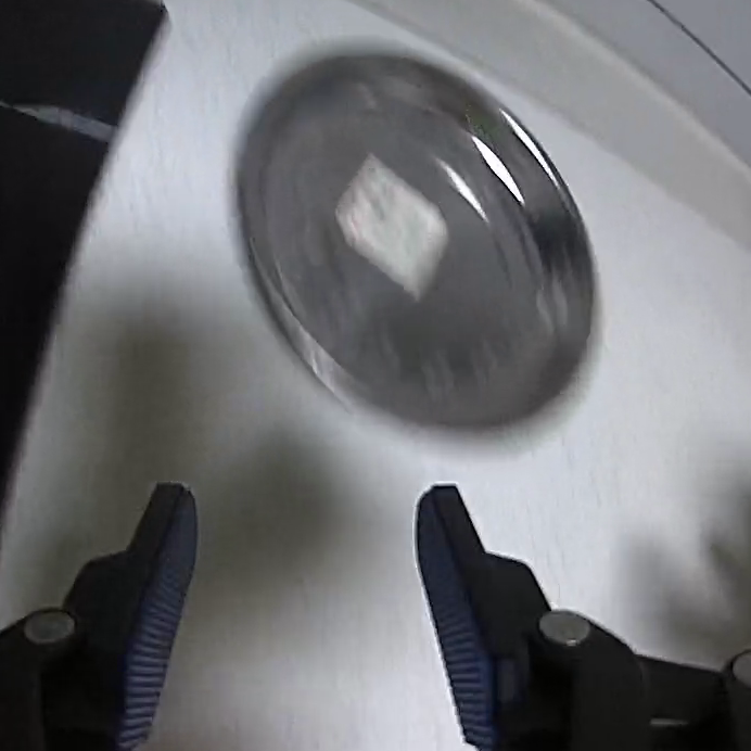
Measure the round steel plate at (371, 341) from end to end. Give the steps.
Actual span ≈ 15.9 cm
Edges: (303, 70), (526, 417)
Span in pixels = √((526 − 303)² + (417 − 70)²) = 412 px
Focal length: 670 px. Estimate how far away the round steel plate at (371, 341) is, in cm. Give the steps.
Depth = focal length × actual span ÷ span in pixels = 670 × 15.9 ÷ 412 = 25.9 cm
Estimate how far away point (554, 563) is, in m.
0.244
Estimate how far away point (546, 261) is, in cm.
28.3
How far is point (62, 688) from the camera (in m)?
0.068
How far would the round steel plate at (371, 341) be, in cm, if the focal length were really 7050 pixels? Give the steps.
Depth = focal length × actual span ÷ span in pixels = 7050 × 15.9 ÷ 412 = 272.1 cm
